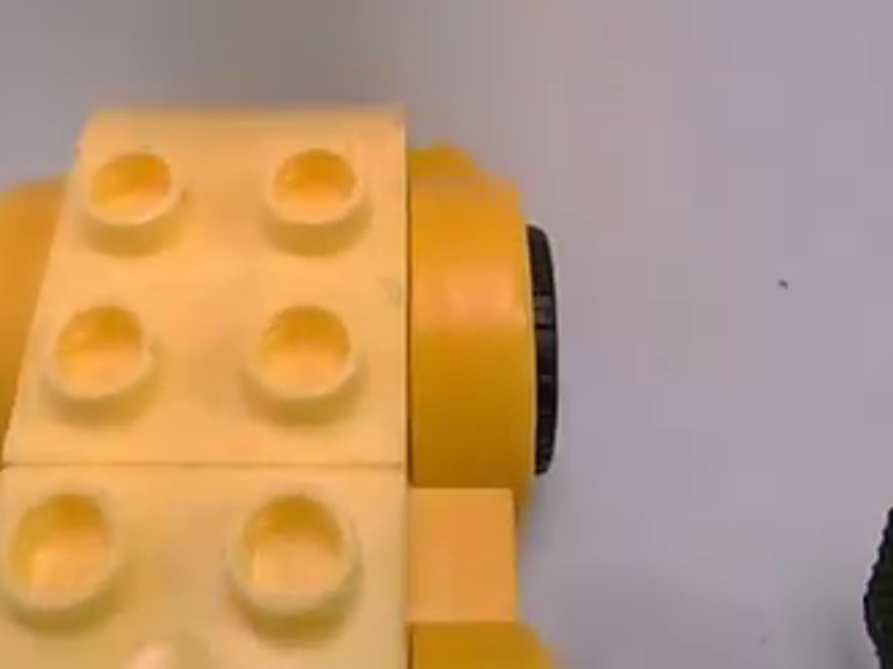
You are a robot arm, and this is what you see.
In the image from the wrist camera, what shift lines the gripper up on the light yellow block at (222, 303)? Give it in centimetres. left 1.3 and up 2.3
